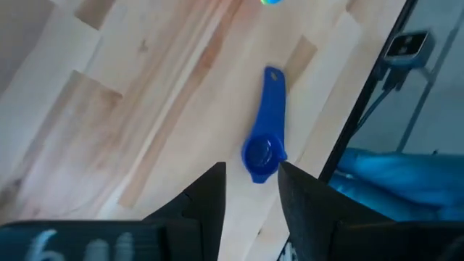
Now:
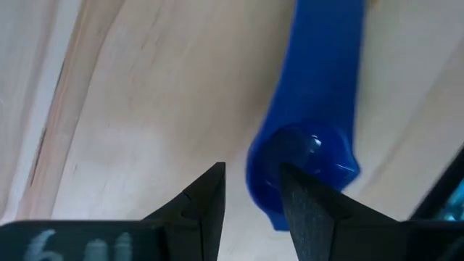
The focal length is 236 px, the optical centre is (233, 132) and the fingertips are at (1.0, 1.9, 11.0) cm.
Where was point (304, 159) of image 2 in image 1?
[265, 153]
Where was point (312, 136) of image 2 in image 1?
[267, 141]
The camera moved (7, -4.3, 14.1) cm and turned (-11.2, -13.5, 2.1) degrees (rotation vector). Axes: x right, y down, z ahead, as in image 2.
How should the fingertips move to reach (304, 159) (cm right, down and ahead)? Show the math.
Match in image 1: (265, 153)
Lens distortion: small
Corrected for the turn = (265, 153) rotated by (11.2, 13.5, -2.1) degrees = (325, 104)
Shift in y = 104 - 159 = -55 px
Pixels from centre = 104 - 132 = -28 px
Depth = (focal length * move down - pixels from centre * move ahead) / shift = (236 * (-4.3) - (-28) * 14.1) / (-55) = (-1014.8 - (-394.8)) / (-55) = -620 / (-55) = 11.3 cm
Right of the camera = (x - centre x) * depth / focal length = (304 - 233) * 11.3 / 236 = 3.4 cm
Down from the camera = (y - centre y) * depth / focal length = (159 - 132) * 11.3 / 236 = 1.3 cm
Offset = (right, down, depth) - fingertips = (3.4, 1.3, 11.3) - (1.0, 1.9, 11.0) = (2.4, -0.6, 0.3) cm
Between the fingers? maybe
